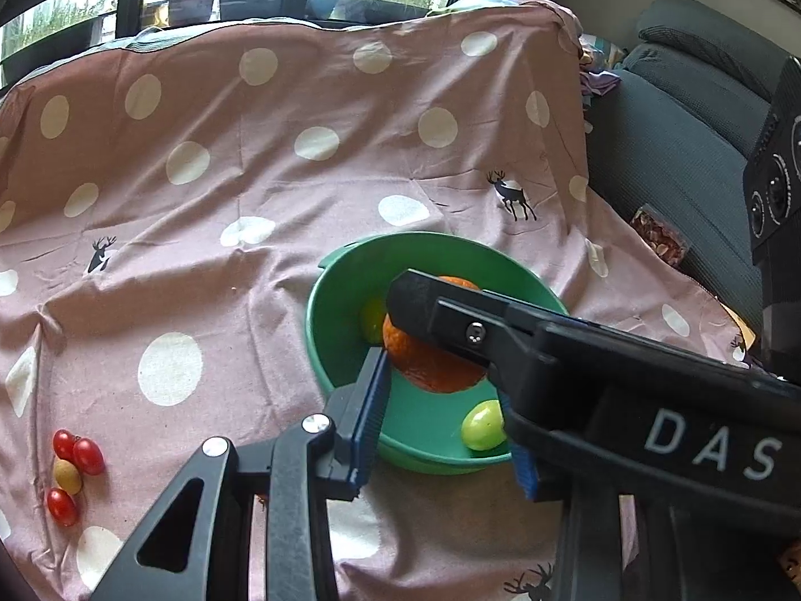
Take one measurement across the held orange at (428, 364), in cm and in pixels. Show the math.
Real span ≈ 3.2 cm
Edges: (383, 339), (469, 387)
Span in pixels = sqrt((469 - 383)^2 + (387 - 339)^2) = 98 px
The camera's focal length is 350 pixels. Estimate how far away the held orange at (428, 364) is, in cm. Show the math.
Distance = focal length * real span / span in pixels = 350 * 3.2 / 98 = 11.4 cm
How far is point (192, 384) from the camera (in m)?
0.215
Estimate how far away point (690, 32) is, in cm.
58.5
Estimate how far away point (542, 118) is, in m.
0.573
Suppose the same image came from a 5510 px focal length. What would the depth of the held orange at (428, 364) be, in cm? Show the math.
Distance = focal length * real span / span in pixels = 5510 * 3.2 / 98 = 179.9 cm
